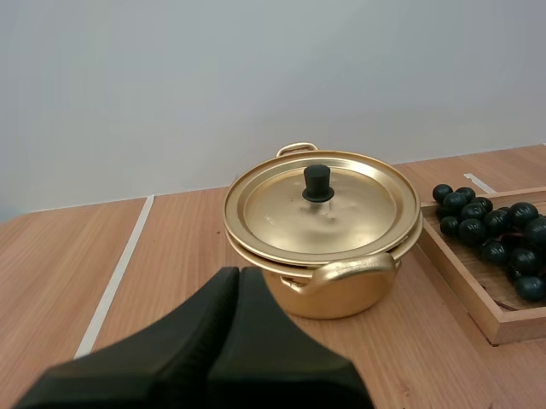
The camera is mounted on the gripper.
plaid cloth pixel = Not visible.
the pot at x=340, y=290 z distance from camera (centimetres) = 23.7
